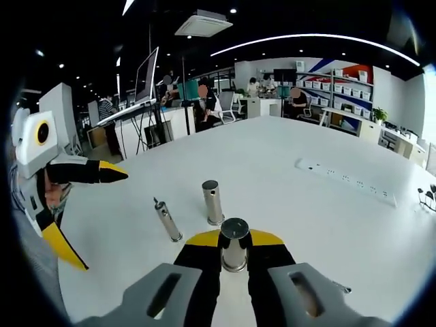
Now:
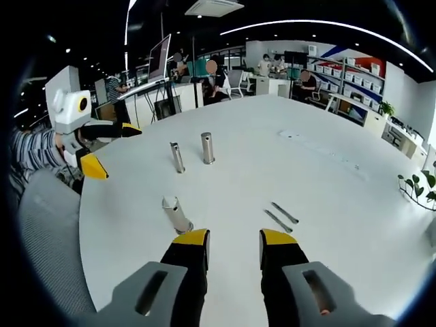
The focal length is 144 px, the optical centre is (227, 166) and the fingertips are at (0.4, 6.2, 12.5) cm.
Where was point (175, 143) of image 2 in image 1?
[162, 203]
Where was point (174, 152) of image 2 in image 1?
[161, 218]
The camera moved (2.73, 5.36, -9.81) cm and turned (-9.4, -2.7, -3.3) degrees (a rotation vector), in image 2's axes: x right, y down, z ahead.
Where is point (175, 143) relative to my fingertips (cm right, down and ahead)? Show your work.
Same point in image 1: (162, 203)
Lens distortion: too large to triangulate
Estimated depth: about 24.8 cm
Right of the camera: about -9.4 cm
Down from the camera: about -4.2 cm
Offset = (right, down, depth) - fingertips = (-9.4, -4.2, 24.8) - (0.4, 6.2, 12.5) = (-9.8, -10.4, 12.3) cm
Between the fingers? no
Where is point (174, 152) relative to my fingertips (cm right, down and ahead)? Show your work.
Same point in image 1: (161, 218)
Lens distortion: too large to triangulate
Estimated depth: about 25.1 cm
Right of the camera: about -9.7 cm
Down from the camera: about -2.5 cm
Offset = (right, down, depth) - fingertips = (-9.7, -2.5, 25.1) - (0.4, 6.2, 12.5) = (-10.1, -8.7, 12.6) cm
Between the fingers? no
